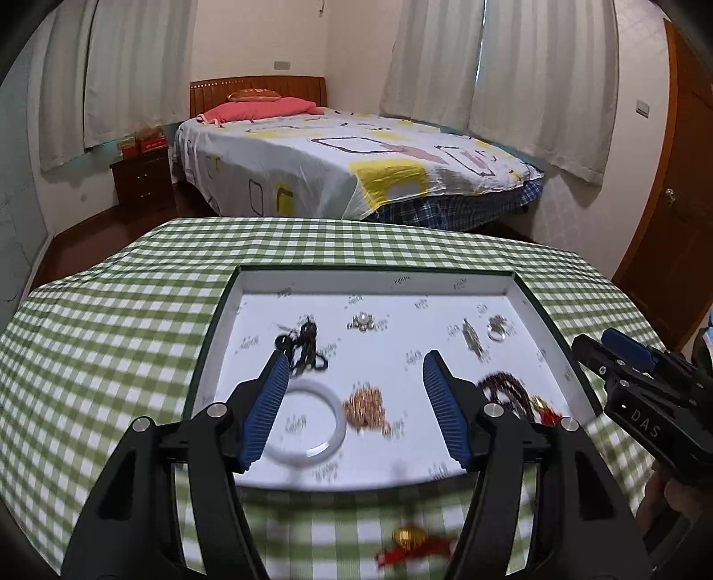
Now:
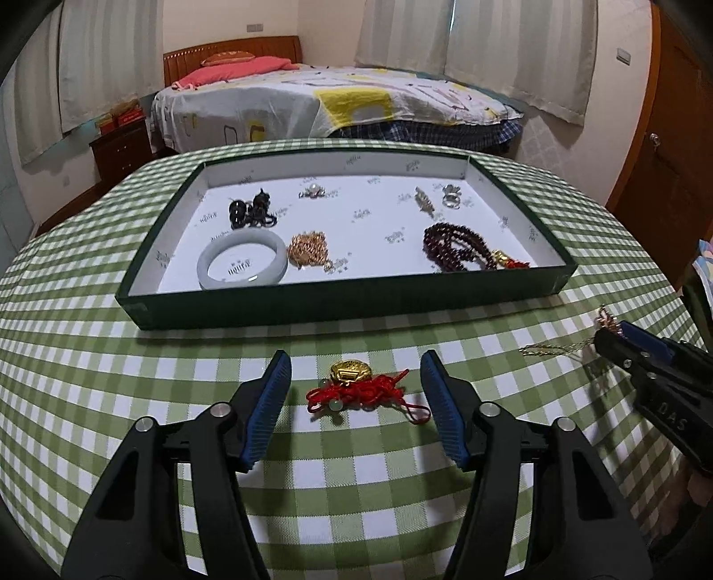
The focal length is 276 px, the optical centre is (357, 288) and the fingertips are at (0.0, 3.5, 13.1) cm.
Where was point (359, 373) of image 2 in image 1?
[416, 537]
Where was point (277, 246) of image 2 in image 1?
[335, 406]
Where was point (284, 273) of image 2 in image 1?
[343, 439]
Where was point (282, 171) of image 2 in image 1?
[326, 287]
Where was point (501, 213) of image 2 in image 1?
[540, 344]
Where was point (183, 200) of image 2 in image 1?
[221, 321]
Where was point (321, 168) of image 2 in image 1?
[368, 286]
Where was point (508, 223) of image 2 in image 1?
[545, 356]
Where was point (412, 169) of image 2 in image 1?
[458, 288]
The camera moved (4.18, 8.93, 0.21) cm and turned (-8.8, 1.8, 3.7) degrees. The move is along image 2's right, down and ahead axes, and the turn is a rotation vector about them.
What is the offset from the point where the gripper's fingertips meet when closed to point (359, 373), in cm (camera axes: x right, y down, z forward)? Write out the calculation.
Match in image 1: (416, 537)
Lens distortion: too large to triangulate
Depth by eye ≈ 13.4 cm
Right of the camera = (x - centre x) · depth / focal length = (359 - 357) · 13.4 / 276 = 0.1 cm
Down from the camera = (y - centre y) · depth / focal length = (373 - 288) · 13.4 / 276 = 4.1 cm
Offset = (right, down, depth) - fingertips = (0.1, 4.1, 13.4) - (0.0, 3.5, 13.1) = (0.1, 0.6, 0.3) cm
Between the fingers? yes
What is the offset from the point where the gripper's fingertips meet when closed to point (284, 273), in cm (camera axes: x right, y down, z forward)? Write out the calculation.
Match in image 1: (343, 439)
Lens distortion: too large to triangulate
Depth by eye ≈ 18.7 cm
Right of the camera ≈ -5.1 cm
Down from the camera ≈ -1.0 cm
Offset = (right, down, depth) - fingertips = (-5.1, -1.0, 18.7) - (0.0, 3.5, 13.1) = (-5.1, -4.5, 5.6) cm
Between the fingers? no
